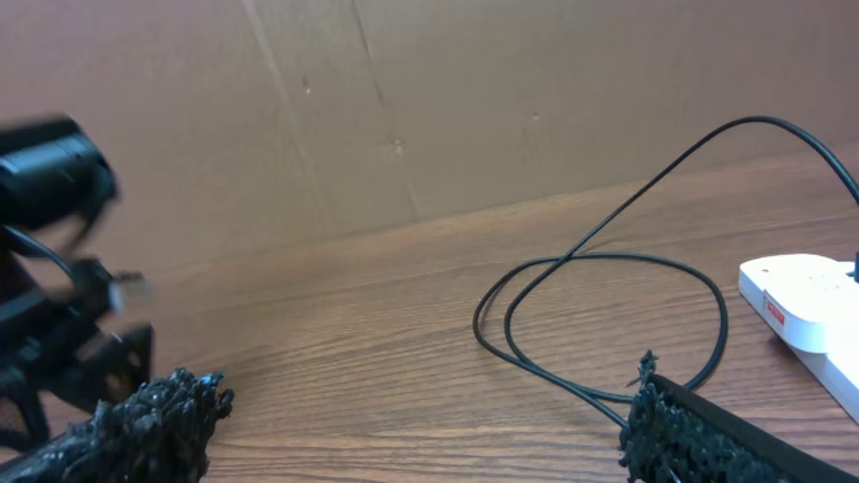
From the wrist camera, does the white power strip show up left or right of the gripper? right
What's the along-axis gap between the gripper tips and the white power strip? 0.179 m
